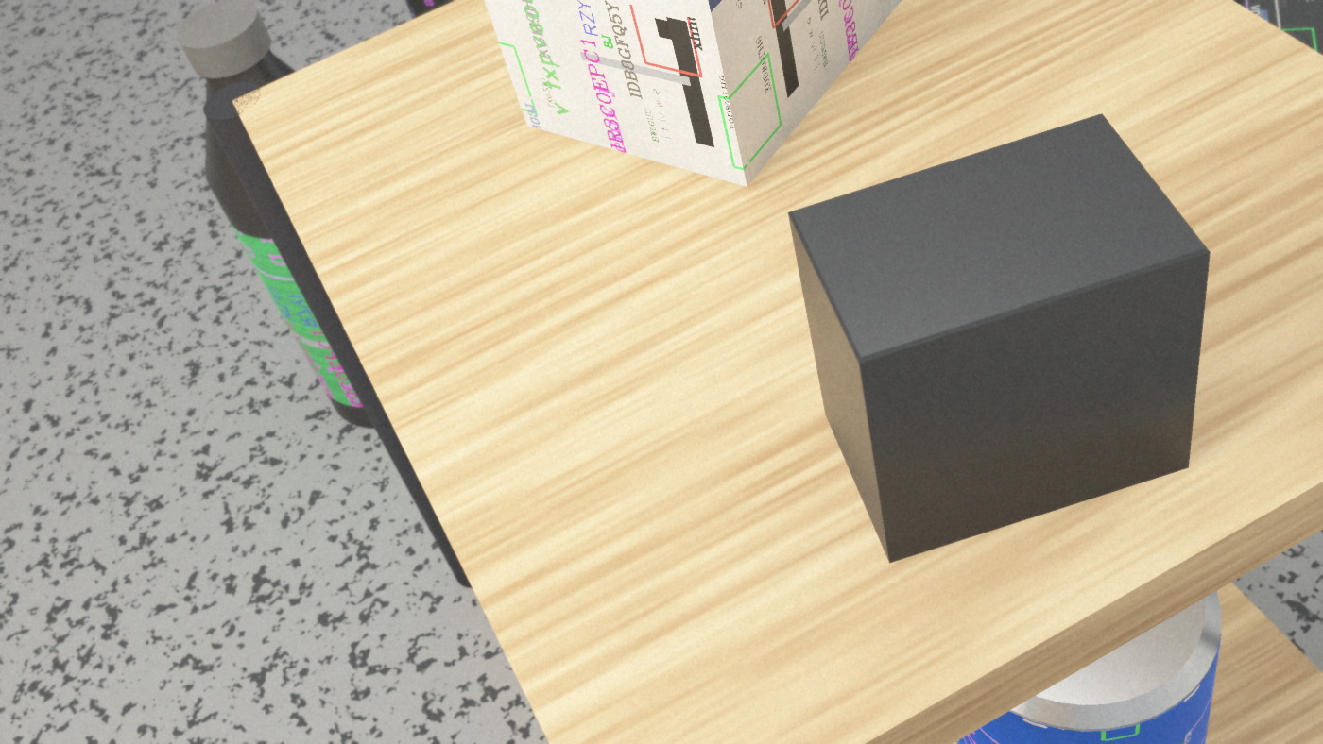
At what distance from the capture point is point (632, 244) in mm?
330

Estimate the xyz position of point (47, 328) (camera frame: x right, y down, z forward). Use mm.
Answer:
(-310, -22, 732)

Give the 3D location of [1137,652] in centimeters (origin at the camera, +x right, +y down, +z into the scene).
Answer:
(11.2, 6.6, 34.1)

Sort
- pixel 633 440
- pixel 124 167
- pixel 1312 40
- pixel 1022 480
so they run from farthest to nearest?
pixel 124 167 → pixel 1312 40 → pixel 633 440 → pixel 1022 480

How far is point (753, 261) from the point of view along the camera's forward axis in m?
0.318

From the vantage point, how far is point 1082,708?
335 millimetres

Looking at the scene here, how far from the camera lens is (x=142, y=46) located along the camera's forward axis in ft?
2.957

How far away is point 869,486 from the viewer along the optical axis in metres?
0.252

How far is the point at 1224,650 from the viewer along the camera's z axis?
46.9cm

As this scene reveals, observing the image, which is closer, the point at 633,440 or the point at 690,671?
the point at 690,671

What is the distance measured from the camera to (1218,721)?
1.486ft

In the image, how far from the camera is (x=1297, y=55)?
1.075ft

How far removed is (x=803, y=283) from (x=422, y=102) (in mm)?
168

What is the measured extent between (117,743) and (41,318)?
0.898 feet

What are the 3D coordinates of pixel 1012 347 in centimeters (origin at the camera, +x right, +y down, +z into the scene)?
(5.5, -0.4, 22.5)

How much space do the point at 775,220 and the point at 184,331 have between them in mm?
462

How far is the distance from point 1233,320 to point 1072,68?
8.7 centimetres

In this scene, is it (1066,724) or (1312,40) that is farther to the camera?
(1312,40)

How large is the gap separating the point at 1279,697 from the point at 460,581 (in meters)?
0.295

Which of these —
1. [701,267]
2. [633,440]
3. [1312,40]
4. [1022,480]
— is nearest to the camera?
[1022,480]

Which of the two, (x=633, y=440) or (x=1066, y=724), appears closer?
(x=633, y=440)

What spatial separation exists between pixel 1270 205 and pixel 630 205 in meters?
0.139

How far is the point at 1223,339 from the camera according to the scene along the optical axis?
0.277 meters
